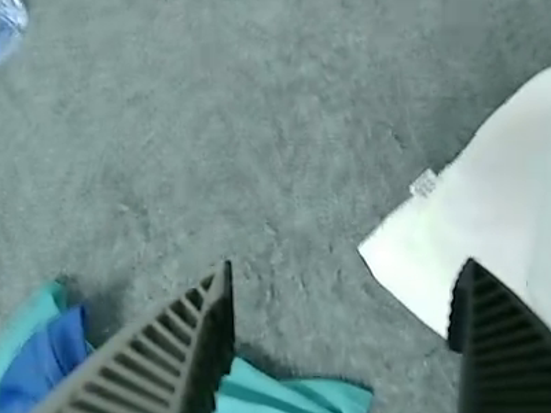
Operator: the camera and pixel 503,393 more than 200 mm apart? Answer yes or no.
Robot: No.
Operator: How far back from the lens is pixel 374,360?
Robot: ~321 mm.
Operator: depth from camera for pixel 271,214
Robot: ~355 mm.
